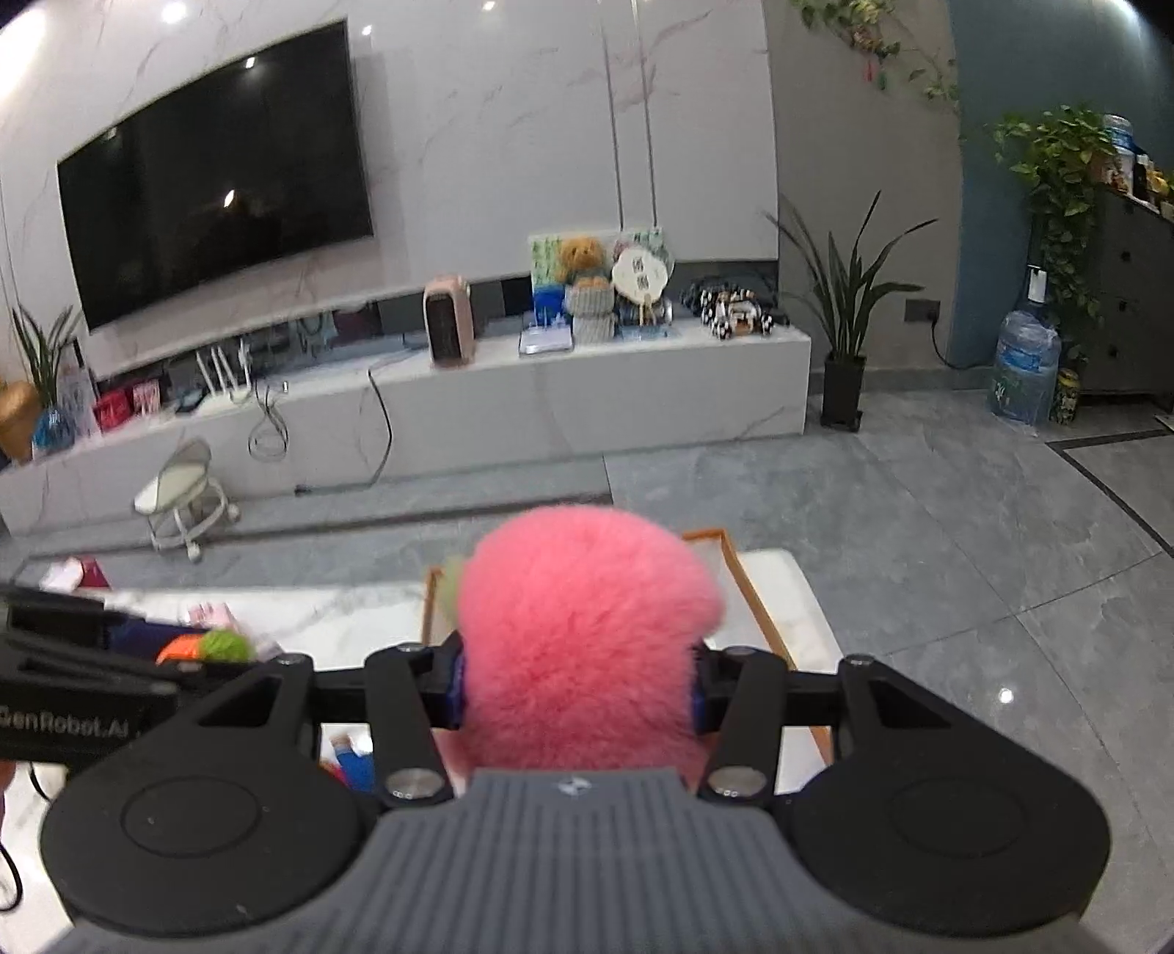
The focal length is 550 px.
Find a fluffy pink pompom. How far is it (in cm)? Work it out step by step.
Position in the image: (585, 610)
Edges: (462, 633), (693, 660)
Size in pixels = √((693 - 462)² + (660 - 633)²) = 233 px
Actual size ≈ 4.7 cm
Depth = focal length × actual size / size in pixels = 550 × 4.7 / 233 = 11.1 cm
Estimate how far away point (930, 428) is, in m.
1.559
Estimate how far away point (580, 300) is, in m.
1.441
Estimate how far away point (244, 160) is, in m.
1.163
